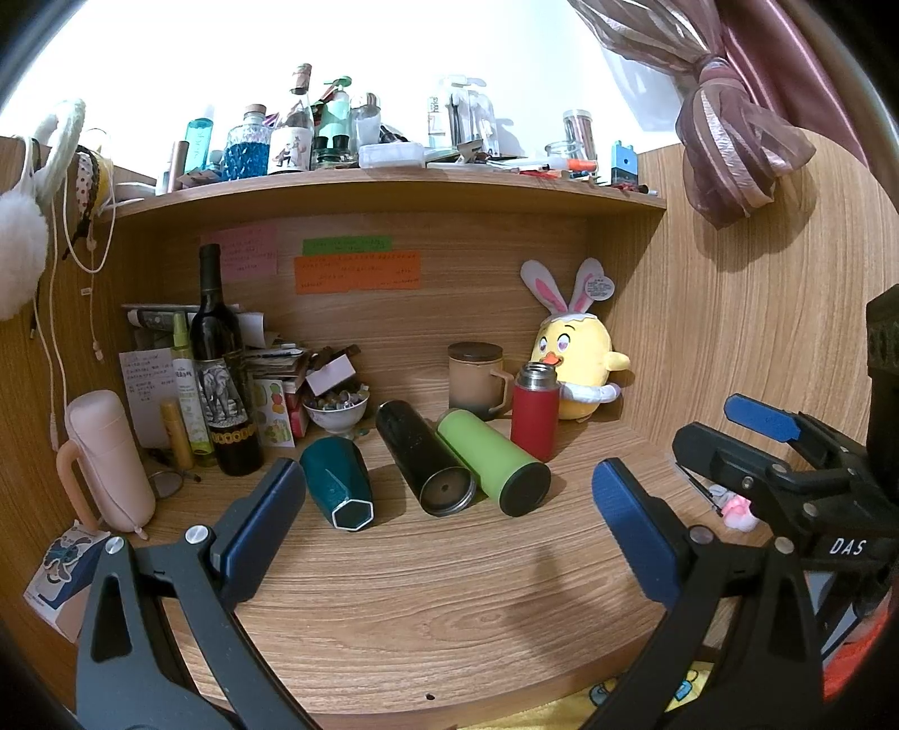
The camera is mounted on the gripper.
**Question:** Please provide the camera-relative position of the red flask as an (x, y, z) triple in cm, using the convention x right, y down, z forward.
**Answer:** 10.6, 4.3, 41.1

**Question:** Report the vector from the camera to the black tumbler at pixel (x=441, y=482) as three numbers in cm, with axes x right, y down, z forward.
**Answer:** -0.6, 12.3, 34.1

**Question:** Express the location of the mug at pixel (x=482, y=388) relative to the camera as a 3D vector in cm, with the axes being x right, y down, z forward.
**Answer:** 5.4, 4.0, 54.3

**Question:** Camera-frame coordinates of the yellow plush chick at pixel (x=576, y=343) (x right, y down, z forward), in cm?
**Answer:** 20.1, -3.2, 51.4

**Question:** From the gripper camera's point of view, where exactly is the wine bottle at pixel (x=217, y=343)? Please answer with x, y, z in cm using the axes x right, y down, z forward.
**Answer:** -27.1, -2.4, 33.8

